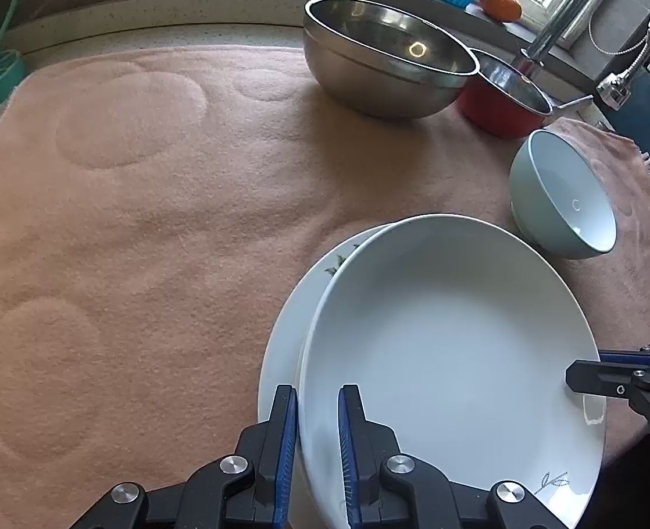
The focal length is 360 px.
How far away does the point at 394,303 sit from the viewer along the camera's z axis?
159 mm

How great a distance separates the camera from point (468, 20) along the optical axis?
430 mm

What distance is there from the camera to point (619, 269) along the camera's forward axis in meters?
0.30

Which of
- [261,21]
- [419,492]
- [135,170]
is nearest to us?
[419,492]

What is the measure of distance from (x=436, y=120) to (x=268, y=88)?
0.502 ft

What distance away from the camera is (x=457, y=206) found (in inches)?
9.93

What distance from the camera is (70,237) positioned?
17.0cm

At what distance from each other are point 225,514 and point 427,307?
0.431 feet

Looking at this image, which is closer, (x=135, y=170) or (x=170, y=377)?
(x=170, y=377)

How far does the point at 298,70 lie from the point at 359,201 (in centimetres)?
15.9

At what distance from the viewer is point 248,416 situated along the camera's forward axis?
0.508ft

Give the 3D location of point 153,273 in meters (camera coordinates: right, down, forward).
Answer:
(-0.091, 0.003, 0.175)

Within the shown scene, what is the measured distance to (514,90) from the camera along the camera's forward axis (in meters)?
0.33

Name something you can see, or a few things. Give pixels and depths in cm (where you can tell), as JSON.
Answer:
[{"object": "steel mixing bowl", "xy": [385, 56], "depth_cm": 20.0}, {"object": "deep white plate", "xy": [449, 348], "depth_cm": 16.3}, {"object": "red pot", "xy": [501, 91], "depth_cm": 26.4}, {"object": "pale blue bowl", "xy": [563, 194], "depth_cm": 26.1}, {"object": "flatter flowered plate", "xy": [281, 348], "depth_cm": 14.8}, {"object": "tap", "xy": [572, 7]}]

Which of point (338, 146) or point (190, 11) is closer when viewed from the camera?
point (338, 146)

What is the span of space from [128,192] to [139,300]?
0.235 ft

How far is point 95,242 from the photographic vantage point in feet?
0.57

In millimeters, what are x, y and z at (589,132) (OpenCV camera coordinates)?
(424, -228, 433)
